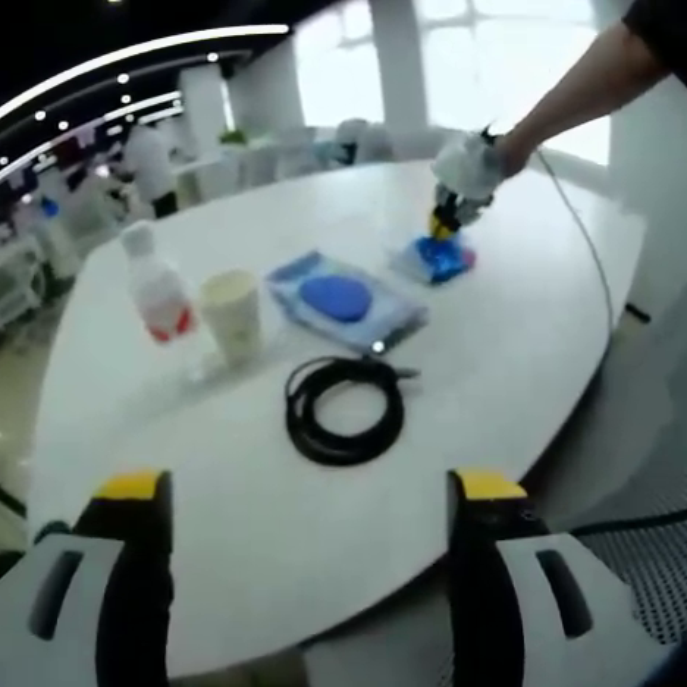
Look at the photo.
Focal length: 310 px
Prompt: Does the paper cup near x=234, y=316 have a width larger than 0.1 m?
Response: no

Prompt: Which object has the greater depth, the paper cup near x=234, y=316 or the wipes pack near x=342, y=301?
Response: the wipes pack

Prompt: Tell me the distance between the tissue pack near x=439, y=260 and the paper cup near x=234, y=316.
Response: about 0.319 m

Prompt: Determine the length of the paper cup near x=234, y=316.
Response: about 0.101 m

